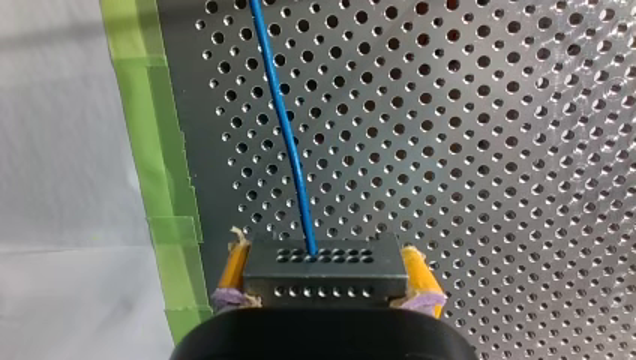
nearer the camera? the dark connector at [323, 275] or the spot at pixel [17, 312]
dark connector at [323, 275]
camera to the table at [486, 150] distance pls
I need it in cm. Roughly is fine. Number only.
32
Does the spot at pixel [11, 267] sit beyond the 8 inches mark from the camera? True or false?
true
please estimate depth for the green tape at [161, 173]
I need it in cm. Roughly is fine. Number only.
34
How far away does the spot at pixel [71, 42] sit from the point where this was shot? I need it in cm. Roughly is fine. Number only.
31
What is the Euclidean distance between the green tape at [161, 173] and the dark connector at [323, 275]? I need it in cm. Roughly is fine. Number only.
27
